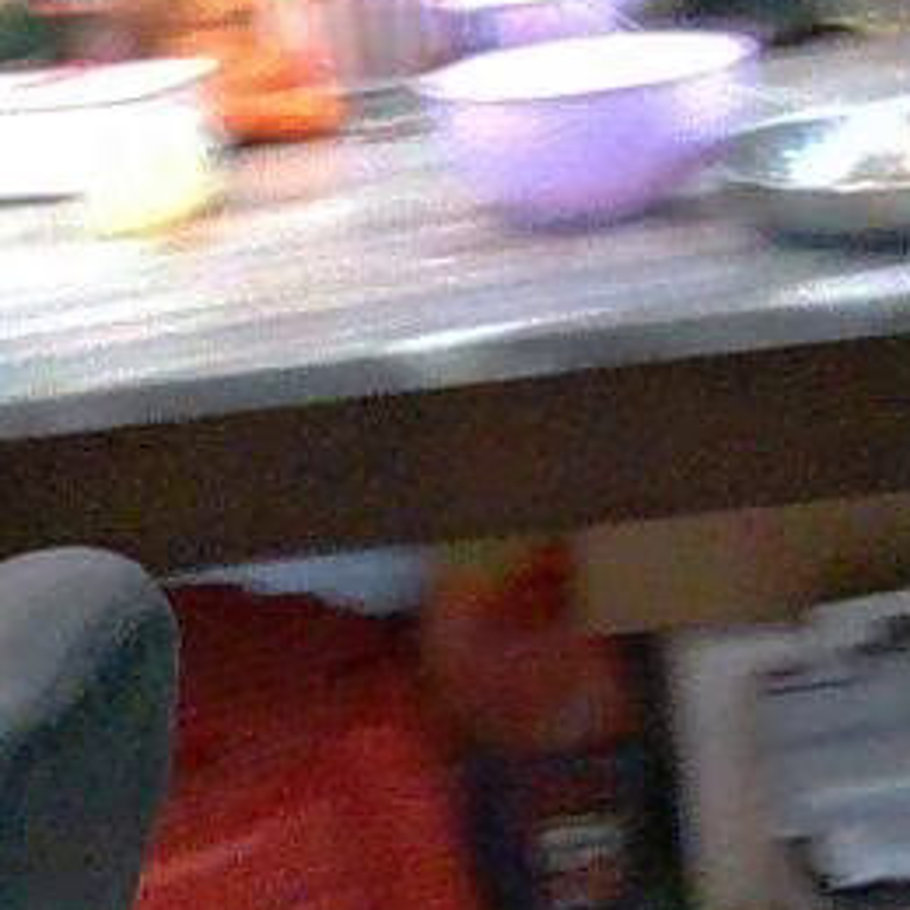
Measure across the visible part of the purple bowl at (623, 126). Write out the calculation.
Physical span ≈ 12.6 cm
Edge pixels: (444, 144), (740, 115)
Span in pixels = √((740 − 444)² + (144 − 115)²) = 297 px
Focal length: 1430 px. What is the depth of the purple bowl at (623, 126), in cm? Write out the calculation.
Distance = focal length × physical span ÷ span in pixels = 1430 × 12.6 ÷ 297 = 60.7 cm
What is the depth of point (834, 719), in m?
1.016
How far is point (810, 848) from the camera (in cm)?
92.5
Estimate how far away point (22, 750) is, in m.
0.073
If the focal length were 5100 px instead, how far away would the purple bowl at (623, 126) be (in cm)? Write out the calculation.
Distance = focal length × physical span ÷ span in pixels = 5100 × 12.6 ÷ 297 = 216.4 cm
